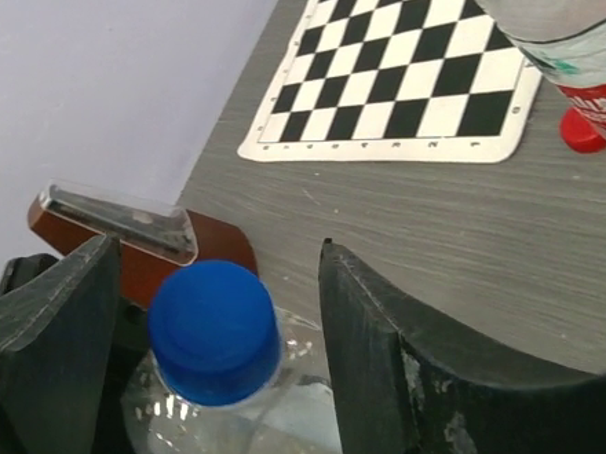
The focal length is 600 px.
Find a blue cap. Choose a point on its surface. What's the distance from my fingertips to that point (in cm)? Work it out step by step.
Where the fingertips would meet: pixel (215, 256), depth ≈ 14.9 cm
Blue cap: pixel (214, 334), depth ≈ 13.4 cm
Ahead = object depth - fingertip depth = 13.4 - 14.9 = -1.5 cm
Right of the fingertips ≈ 0.0 cm
Down from the fingertips ≈ 1.6 cm
Straight-line distance = √(ahead² + right² + down²) = √((-1.5)² + 0.0² + 1.6²) = 2.2 cm
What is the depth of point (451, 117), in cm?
45.1
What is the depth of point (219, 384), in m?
0.13
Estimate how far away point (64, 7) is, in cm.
73.2
